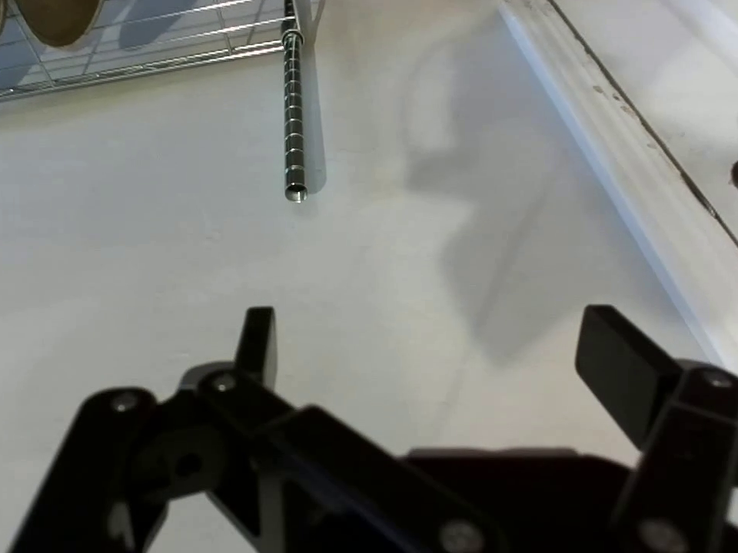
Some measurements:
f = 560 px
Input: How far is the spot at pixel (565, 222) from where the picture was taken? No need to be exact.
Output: 51 centimetres.
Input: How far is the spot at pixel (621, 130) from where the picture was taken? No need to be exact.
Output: 58 centimetres.
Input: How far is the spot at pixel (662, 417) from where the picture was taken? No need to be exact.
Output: 10 centimetres.
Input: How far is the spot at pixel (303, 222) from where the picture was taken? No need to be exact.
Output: 53 centimetres.
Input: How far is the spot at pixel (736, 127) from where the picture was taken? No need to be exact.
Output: 59 centimetres.
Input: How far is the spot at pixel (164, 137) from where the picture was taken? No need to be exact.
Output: 65 centimetres.
